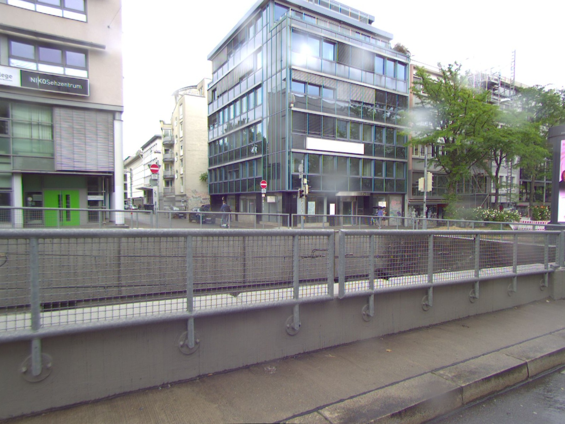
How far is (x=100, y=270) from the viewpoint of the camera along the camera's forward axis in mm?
9432

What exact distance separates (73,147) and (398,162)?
28781 mm

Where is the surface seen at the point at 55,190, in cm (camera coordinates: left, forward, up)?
(1352, 2017, 124)

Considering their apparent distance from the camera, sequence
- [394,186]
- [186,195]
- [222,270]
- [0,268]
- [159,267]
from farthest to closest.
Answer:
1. [186,195]
2. [394,186]
3. [222,270]
4. [159,267]
5. [0,268]

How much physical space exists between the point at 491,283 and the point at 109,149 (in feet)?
67.9

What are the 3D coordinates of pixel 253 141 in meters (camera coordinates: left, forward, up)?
(2.72, 31.93, 6.19)

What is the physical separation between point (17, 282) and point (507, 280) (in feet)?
34.5

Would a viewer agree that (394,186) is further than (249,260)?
Yes

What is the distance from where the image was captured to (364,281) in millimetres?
15046

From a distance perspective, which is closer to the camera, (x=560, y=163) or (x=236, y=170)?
(x=560, y=163)

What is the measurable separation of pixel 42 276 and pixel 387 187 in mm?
30445

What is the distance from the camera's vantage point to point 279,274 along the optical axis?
12654mm

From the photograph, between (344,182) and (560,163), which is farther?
(344,182)

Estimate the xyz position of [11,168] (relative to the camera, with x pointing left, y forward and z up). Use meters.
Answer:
(14.28, 17.79, 2.23)

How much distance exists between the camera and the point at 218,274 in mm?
11312

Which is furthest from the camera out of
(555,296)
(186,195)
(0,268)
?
(186,195)

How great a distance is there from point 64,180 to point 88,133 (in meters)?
3.21

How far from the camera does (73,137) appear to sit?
19401 mm

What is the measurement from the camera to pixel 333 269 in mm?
14166

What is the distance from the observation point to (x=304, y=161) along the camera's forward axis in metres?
28.2

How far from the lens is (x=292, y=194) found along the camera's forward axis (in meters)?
28.0

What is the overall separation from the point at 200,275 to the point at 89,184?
46.7 feet

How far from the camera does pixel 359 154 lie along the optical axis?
103ft
